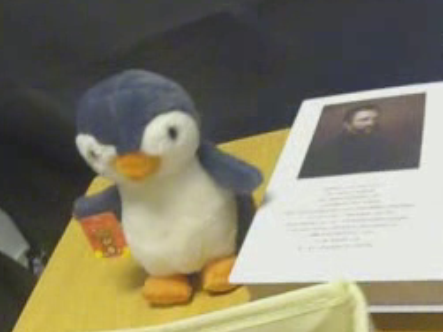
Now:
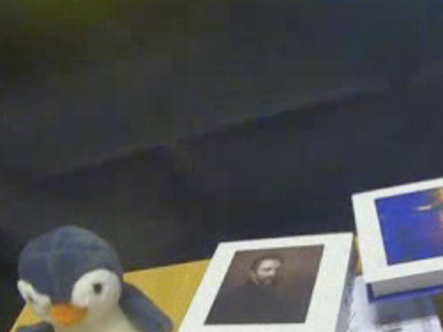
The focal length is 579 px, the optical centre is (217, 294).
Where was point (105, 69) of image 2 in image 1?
out of view
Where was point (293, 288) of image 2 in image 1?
[399, 135]
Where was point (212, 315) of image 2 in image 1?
[306, 168]
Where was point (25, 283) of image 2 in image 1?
[85, 136]
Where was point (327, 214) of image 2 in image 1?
[421, 72]
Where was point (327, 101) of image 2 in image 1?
out of view
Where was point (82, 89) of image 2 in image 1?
out of view
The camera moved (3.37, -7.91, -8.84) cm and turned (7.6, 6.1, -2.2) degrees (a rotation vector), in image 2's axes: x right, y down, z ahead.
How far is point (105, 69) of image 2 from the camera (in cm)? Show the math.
In image 1: out of view, so can't triangulate
Depth: about 73.4 cm
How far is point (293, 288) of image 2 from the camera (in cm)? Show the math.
In image 1: (399, 135)
Lens distortion: too large to triangulate
Depth: about 59.3 cm
